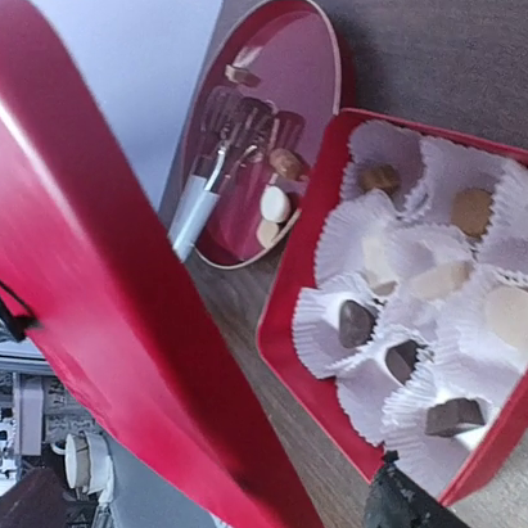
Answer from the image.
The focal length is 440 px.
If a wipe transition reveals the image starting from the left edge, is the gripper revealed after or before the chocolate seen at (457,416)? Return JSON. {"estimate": "before"}
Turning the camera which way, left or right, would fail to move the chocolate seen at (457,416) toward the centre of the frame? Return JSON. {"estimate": "left"}
